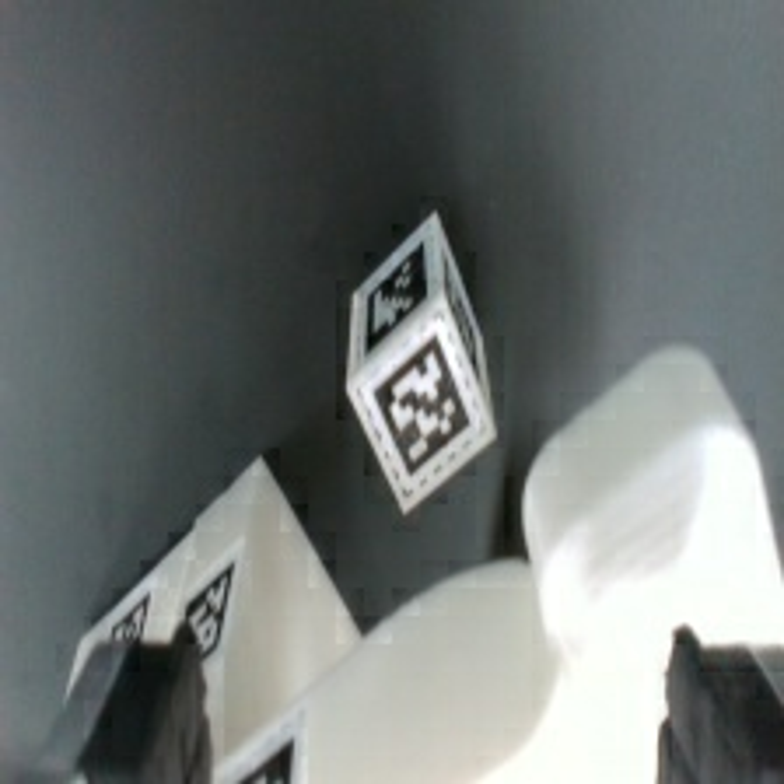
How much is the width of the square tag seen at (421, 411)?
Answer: 2.0 centimetres
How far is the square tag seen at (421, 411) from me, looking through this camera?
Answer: 15.2 centimetres
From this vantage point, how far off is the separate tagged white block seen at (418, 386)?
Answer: 14.9 centimetres
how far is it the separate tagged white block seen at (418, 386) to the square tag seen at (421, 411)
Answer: 0.5 centimetres
